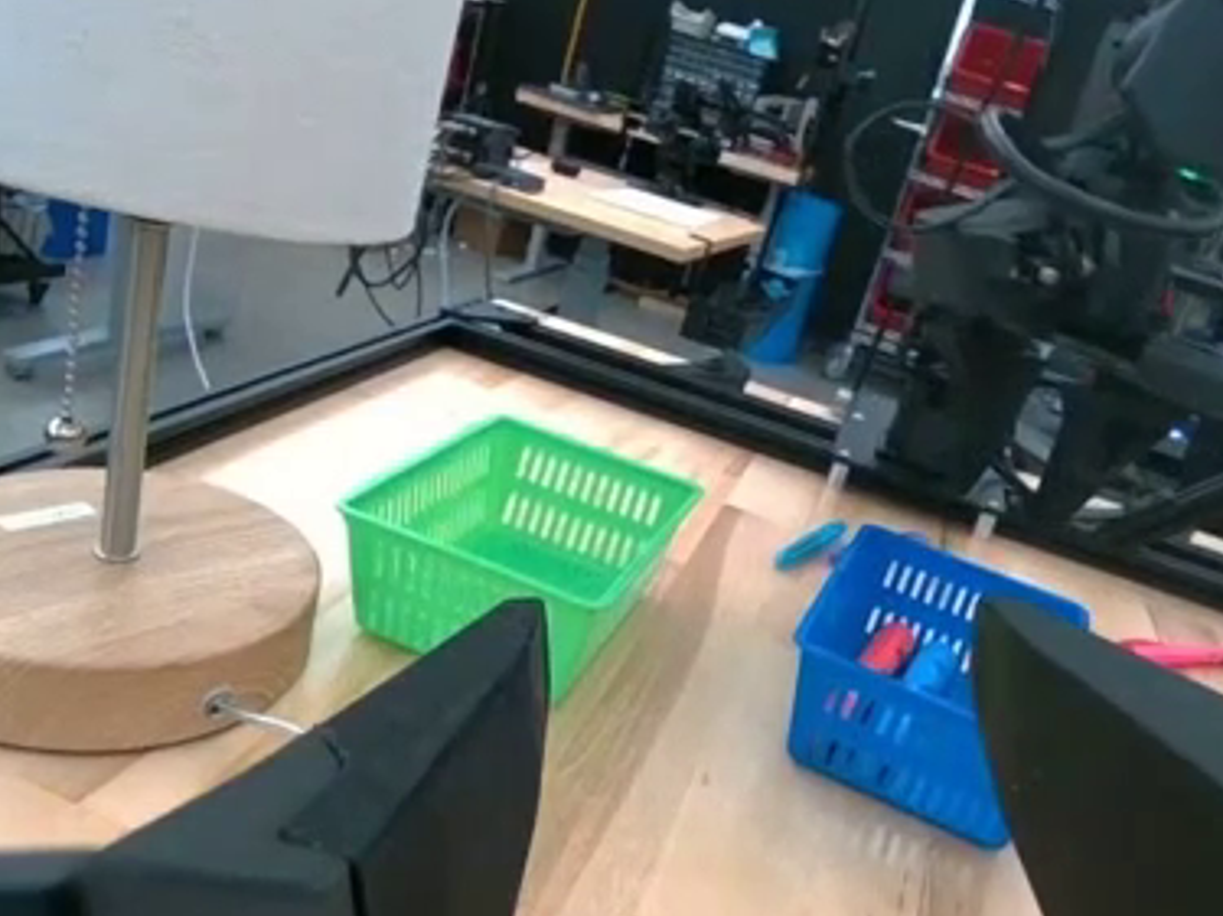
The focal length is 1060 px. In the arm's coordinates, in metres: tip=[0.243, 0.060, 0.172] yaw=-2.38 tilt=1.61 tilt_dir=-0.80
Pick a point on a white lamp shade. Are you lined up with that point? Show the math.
White lamp shade: pixel (148, 40)
Going straight down, the gripper lands: below the picture
Error right in the picture ≈ -0.156 m
Error up in the picture ≈ 0.182 m
Picture right, in the arm's axes = (cos(yaw), sin(yaw)) = (cos(-2.38), sin(-2.38)) = (-0.724, -0.690)
Picture up, in the arm's axes = (-sin(yaw), cos(yaw)) = (0.690, -0.724)
Move = error right * picture right + error up * picture up = -0.156 * (-0.724, -0.690) + 0.182 * (0.690, -0.724) = (0.239, -0.024) m
New position = tip + move = (0.243, 0.060) + (0.239, -0.024) = (0.482, 0.036) m
Distance to move = sqrt(0.239^2 + (-0.024)^2) = 0.240 m
Lined up (within 0.02 m)? 0.240 >= 0.02, so no
